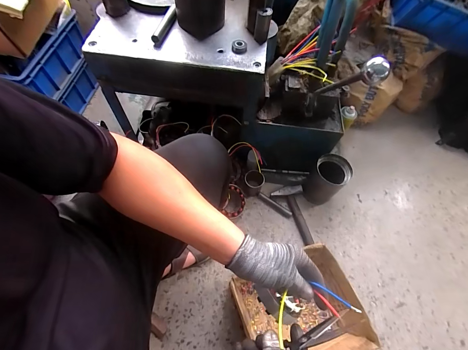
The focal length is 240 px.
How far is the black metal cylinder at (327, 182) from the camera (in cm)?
86.3
